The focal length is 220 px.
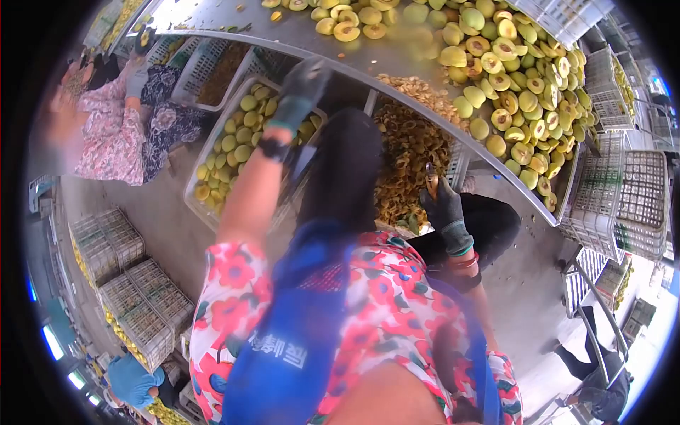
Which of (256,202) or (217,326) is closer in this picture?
(217,326)

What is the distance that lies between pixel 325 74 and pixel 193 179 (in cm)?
64.8

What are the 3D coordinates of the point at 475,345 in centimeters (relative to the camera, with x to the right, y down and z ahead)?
(15.3, 17.0, 21.9)

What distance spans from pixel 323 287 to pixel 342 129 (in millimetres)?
277

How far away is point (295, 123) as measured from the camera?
1.052 feet

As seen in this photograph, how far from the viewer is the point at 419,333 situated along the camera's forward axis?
0.761 ft

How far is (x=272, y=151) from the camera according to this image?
1.013 ft

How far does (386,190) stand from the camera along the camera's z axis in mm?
755

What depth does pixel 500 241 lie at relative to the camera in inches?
17.54

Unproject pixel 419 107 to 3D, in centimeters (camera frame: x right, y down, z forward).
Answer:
(13.1, -23.5, 41.4)

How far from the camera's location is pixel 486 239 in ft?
1.577

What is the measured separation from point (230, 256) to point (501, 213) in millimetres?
602

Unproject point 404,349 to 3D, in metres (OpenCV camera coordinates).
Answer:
(0.047, 0.138, 0.193)

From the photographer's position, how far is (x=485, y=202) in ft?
1.820

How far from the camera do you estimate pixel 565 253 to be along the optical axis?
2.869 ft

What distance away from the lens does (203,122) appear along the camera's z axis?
65.8 cm

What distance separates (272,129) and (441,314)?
0.371m

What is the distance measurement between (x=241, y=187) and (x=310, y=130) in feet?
1.211

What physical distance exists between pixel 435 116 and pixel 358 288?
0.389 metres
